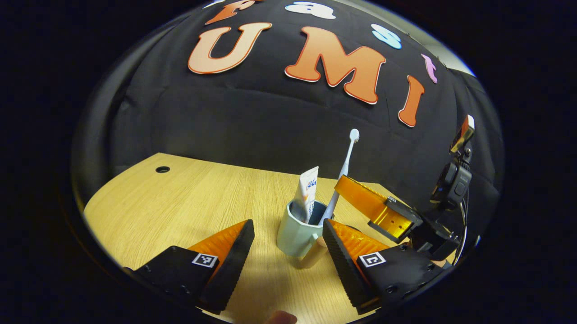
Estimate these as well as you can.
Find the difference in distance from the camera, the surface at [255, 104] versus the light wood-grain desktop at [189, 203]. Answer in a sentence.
Relative to the light wood-grain desktop at [189, 203], the surface at [255, 104] is further back by 15.7 centimeters.

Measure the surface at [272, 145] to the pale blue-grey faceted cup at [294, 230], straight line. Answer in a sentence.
The estimated distance from the pale blue-grey faceted cup at [294, 230] to the surface at [272, 145] is 37.6 centimeters.

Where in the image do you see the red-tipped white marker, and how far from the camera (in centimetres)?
I can't spot any red-tipped white marker.

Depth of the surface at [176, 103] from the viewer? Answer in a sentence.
The camera depth at the surface at [176, 103] is 38.7 centimeters.

